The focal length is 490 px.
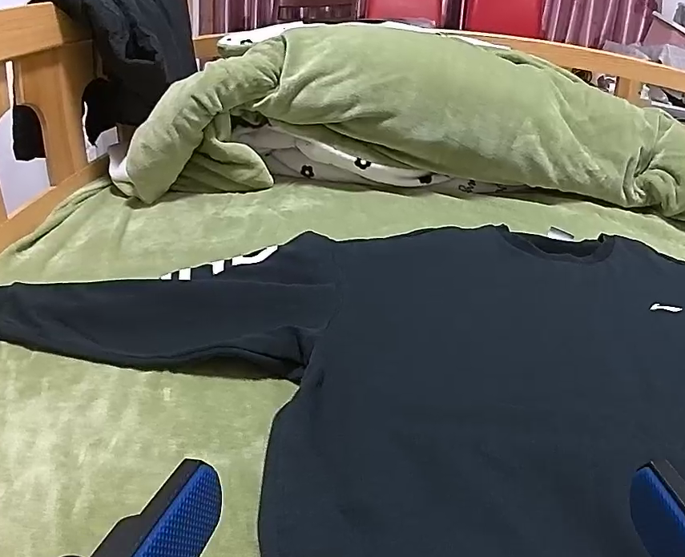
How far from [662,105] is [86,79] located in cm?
211.8

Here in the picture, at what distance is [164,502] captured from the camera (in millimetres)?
95

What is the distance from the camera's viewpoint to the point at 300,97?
0.74m

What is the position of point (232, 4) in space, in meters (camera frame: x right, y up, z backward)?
(-0.618, 1.416, -2.239)

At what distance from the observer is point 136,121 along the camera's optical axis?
0.86 metres

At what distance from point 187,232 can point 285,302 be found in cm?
28.5

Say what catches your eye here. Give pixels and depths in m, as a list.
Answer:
- green bedspread (34, 449): 0.337 m

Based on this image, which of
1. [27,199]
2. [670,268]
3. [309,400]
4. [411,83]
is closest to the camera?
[309,400]

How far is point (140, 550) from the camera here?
0.254 feet

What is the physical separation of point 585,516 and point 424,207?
53.7 cm

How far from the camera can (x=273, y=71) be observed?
0.75 meters

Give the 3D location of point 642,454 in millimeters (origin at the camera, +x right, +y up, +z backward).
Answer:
(222, -131, -301)

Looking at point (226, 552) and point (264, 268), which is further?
point (264, 268)

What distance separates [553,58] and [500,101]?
453 millimetres

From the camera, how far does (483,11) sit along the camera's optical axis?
195.3 centimetres

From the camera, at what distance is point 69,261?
0.63 meters

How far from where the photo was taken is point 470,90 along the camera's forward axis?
0.71 meters

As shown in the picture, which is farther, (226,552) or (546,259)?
(546,259)
